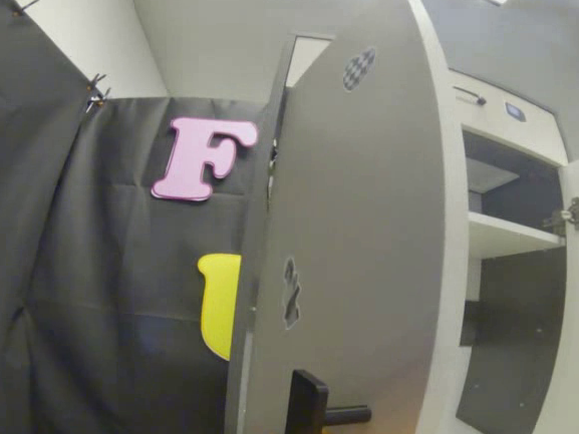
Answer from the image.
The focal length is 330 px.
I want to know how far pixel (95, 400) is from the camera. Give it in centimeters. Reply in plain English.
It's roughly 51.0 centimetres from the lens.
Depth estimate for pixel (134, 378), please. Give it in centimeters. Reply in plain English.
The depth is 50.7 centimetres.
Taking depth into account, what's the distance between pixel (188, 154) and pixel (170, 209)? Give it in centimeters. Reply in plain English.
The distance is about 13.4 centimetres.
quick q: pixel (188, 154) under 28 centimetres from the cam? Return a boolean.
False
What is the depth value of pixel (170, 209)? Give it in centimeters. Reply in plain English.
I'd estimate 60.0 centimetres.
